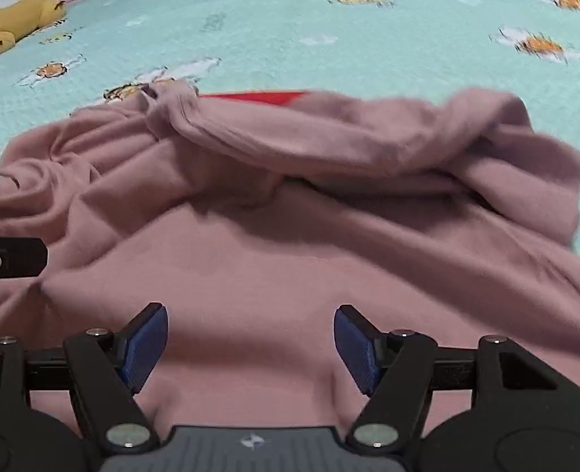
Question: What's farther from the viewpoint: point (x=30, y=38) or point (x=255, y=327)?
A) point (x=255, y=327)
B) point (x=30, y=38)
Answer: B) point (x=30, y=38)

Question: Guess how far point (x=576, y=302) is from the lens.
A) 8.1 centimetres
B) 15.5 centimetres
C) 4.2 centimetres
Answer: B) 15.5 centimetres

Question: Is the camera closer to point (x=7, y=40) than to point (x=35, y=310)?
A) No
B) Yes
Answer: A) No

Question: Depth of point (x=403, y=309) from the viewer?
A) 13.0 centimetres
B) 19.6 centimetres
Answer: B) 19.6 centimetres

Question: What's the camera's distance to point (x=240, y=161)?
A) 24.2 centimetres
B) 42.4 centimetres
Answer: A) 24.2 centimetres

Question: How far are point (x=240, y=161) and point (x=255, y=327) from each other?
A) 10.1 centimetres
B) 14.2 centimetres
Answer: A) 10.1 centimetres

